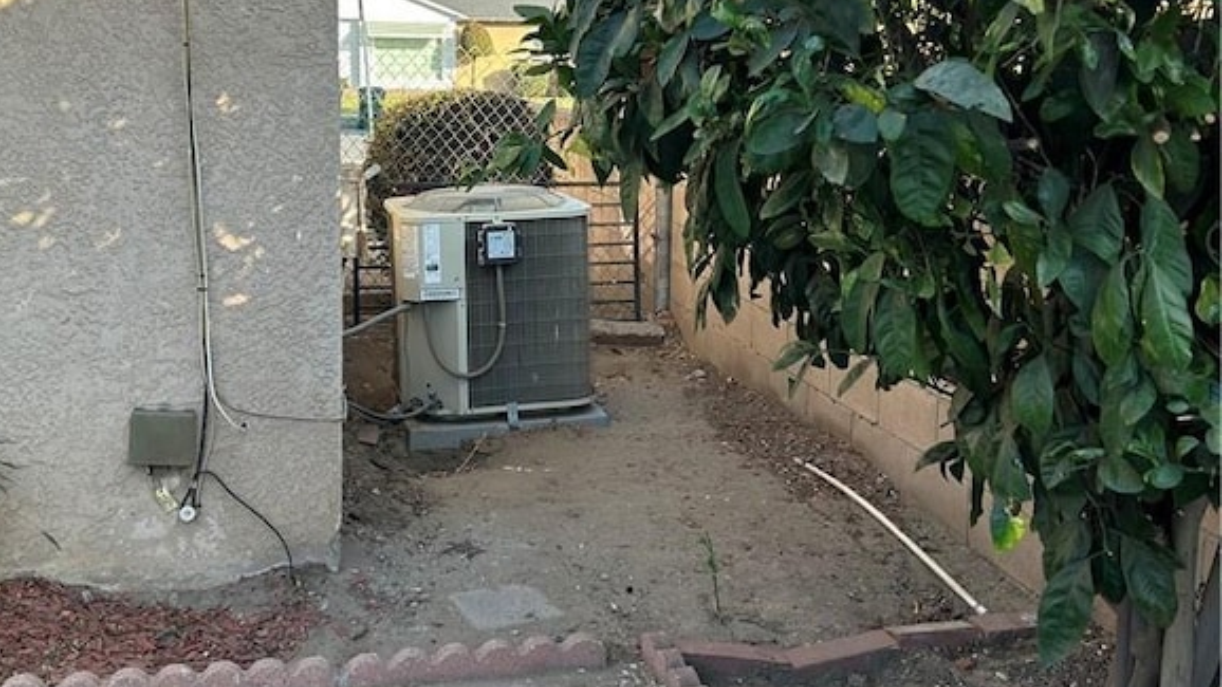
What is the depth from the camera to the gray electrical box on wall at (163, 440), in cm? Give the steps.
Opposite edges: (127, 440), (198, 440)
True size parallel to the image plane ≈ 22.2 cm
Apparent size = 198 - 127 = 71 px
Focal length ≈ 1090 px
Distance = focal length · true size / apparent size = 1090 · 22.2 / 71 = 340.8 cm
